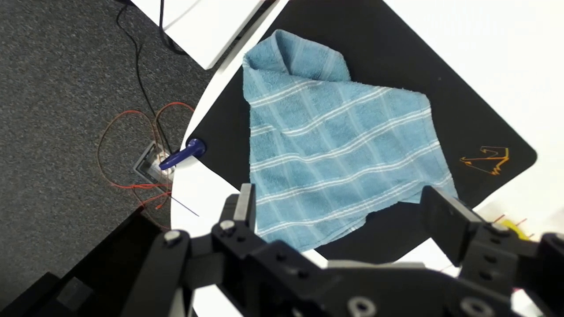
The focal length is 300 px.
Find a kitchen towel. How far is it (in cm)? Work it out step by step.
Pixel: (347, 157)
Edges: (250, 152), (427, 99)
Apparent size = √((427 - 250)² + (152 - 99)²) = 185 px
Real size ≈ 27.9 cm
Distance = focal length × real size / apparent size = 300 × 27.9 / 185 = 45.2 cm
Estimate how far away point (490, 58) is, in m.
0.407
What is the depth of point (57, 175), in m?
1.575
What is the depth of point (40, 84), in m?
1.388
